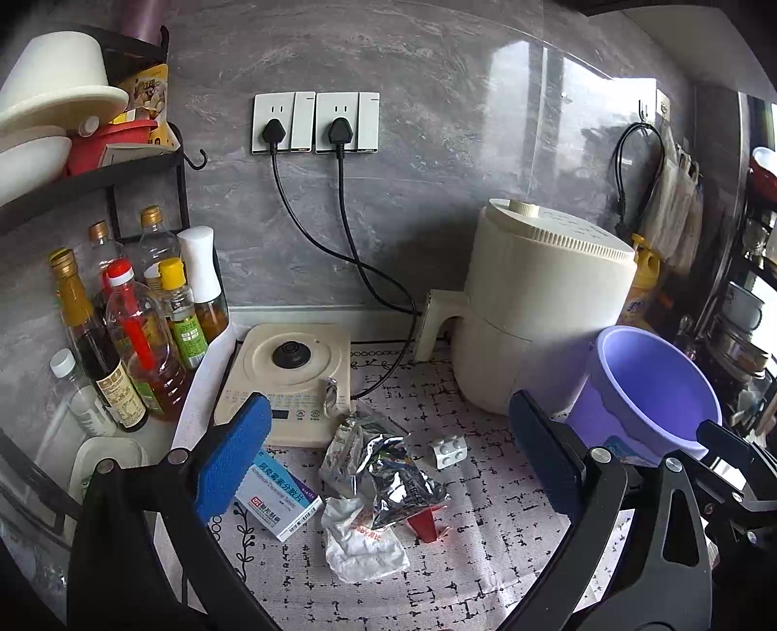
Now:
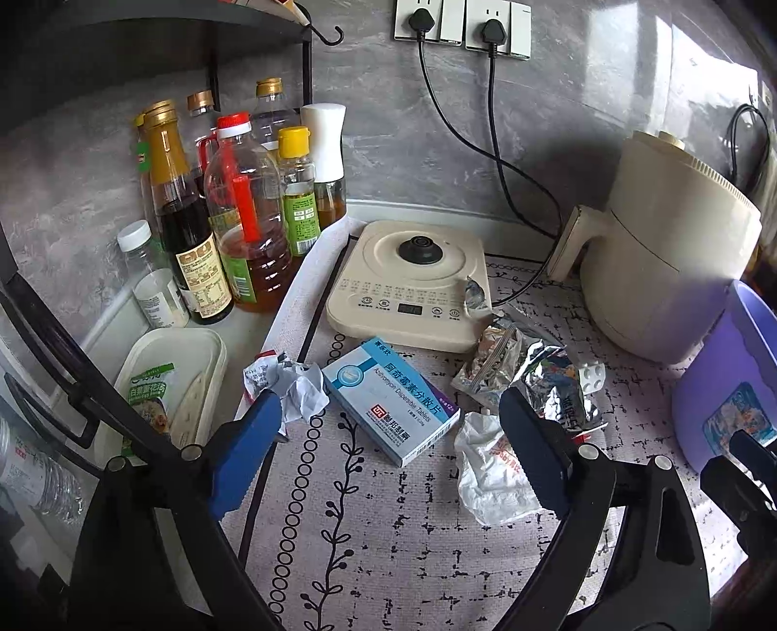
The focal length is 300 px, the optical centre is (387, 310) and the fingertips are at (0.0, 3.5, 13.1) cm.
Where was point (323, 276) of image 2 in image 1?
[213, 386]
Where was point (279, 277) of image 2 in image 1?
[179, 391]
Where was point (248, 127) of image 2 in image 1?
[131, 273]
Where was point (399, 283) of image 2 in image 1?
[271, 389]
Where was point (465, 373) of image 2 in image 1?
[327, 464]
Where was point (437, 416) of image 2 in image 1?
[300, 502]
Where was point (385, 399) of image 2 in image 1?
[260, 492]
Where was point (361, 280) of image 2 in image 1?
[240, 390]
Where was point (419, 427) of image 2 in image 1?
[287, 512]
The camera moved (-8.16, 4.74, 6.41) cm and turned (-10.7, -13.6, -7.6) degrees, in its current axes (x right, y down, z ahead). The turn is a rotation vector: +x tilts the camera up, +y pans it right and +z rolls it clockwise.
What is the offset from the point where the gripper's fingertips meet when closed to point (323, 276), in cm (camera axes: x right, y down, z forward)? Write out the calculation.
Same point in image 1: (213, 386)
Lens distortion: too large to triangulate
Depth by eye ≈ 36.5 cm
Right of the camera ≈ -8.0 cm
Down from the camera ≈ -4.3 cm
From the fingertips = (right, down, depth) − fingertips = (-8.0, -4.3, 36.5) − (0.0, 3.5, 13.1) = (-8.0, -7.8, 23.4) cm
Would closing now pinch that exact spot? no
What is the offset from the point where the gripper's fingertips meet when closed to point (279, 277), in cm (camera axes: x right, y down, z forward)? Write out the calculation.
Same point in image 1: (179, 391)
Lens distortion: too large to triangulate
Depth by eye ≈ 31.3 cm
Right of the camera ≈ -11.9 cm
Down from the camera ≈ -3.6 cm
From the fingertips = (right, down, depth) − fingertips = (-11.9, -3.6, 31.3) − (0.0, 3.5, 13.1) = (-11.9, -7.1, 18.2) cm
Would closing now pinch that exact spot? no
